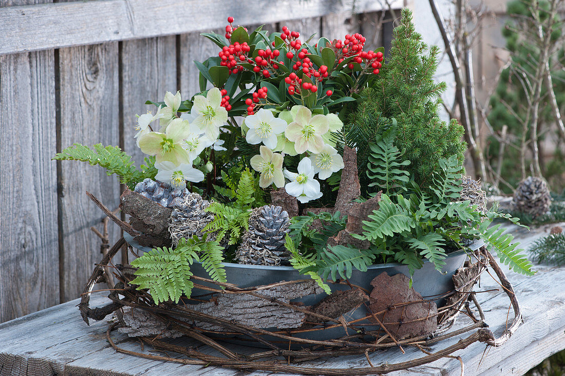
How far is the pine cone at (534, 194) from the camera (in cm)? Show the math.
Edges: (532, 176), (533, 217)
Physical span ≈ 7.2 cm
Apparent span = √((533 − 532)² + (217 − 176)²) = 41 px
Focal length ≈ 1700 px
Depth = focal length × physical span ÷ apparent span = 1700 × 7.2 ÷ 41 = 298.5 cm
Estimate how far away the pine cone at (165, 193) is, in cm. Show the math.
Edges: (135, 185), (182, 198)
Physical span ≈ 6.6 cm
Apparent span = √((182 − 135)² + (198 − 185)²) = 49 px
Depth = focal length × physical span ÷ apparent span = 1700 × 6.6 ÷ 49 = 229.0 cm
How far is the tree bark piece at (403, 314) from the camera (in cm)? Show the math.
Edges: (400, 273), (400, 339)
Physical span ≈ 8.9 cm
Apparent span = 339 − 273 = 66 px
Depth = focal length × physical span ÷ apparent span = 1700 × 8.9 ÷ 66 = 229.2 cm
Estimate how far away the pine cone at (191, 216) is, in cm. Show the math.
Edges: (197, 193), (175, 245)
Physical span ≈ 7.7 cm
Apparent span = √((197 − 175)² + (245 − 193)²) = 56 px
Depth = focal length × physical span ÷ apparent span = 1700 × 7.7 ÷ 56 = 233.8 cm
